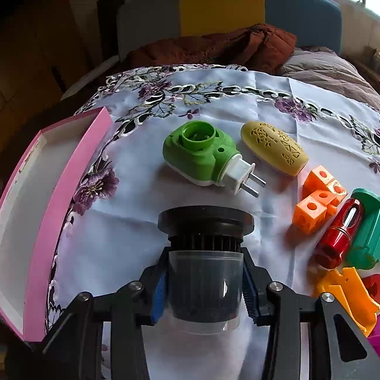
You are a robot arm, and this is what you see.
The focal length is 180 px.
Q1. Quick one: depth of the black ribbed cap located at <204, 280>? [cm] Roughly is fine.
A1. 8 centimeters

Q2. Quick one: depth of the red cylinder located at <338, 235>? [cm] Roughly is fine.
A2. 10 centimeters

Q3. Quick one: depth of the surface at <168, 155>? [cm] Roughly is fine.
A3. 15 centimeters

